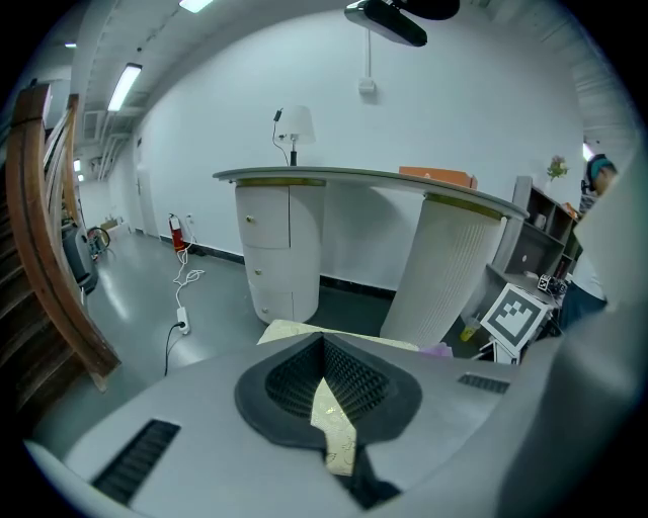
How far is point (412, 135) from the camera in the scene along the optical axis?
2.039 feet

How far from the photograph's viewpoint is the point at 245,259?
2.111ft

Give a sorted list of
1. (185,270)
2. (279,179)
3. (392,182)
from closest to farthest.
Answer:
1. (392,182)
2. (279,179)
3. (185,270)

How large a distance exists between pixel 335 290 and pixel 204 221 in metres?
1.449

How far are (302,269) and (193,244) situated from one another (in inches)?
65.55

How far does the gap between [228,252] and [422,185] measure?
5.116 feet

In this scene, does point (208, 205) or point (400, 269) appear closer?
point (400, 269)

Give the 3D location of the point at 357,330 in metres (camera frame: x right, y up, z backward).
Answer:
(0.197, -0.406, -0.816)

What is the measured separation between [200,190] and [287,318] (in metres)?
1.431

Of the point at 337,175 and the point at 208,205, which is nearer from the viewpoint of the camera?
the point at 337,175

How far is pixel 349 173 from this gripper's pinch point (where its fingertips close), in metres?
0.374

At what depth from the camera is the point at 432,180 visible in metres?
0.291

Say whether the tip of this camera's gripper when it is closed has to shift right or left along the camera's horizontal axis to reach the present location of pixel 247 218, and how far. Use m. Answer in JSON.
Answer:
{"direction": "left", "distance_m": 0.272}

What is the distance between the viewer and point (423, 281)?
1.533ft

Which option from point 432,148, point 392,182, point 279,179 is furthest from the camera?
point 432,148

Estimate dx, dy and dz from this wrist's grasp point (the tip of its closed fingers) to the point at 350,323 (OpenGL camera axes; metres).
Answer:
(0.155, -0.327, -0.751)

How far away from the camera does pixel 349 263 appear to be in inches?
40.58

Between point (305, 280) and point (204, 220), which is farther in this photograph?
point (204, 220)

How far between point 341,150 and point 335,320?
3.242 ft

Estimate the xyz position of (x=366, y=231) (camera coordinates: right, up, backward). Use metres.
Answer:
(0.261, 0.170, -0.911)

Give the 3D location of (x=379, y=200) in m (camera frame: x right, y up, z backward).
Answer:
(0.319, 0.331, -0.816)

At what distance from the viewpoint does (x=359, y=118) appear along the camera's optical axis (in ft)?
2.166

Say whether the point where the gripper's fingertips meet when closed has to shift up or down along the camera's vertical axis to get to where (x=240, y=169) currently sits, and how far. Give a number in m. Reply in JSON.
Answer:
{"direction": "up", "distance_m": 0.314}

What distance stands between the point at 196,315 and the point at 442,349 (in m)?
1.145

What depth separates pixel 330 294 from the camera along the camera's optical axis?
1078 mm

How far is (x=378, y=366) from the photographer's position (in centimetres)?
6.3

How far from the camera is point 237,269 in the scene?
49.86 inches
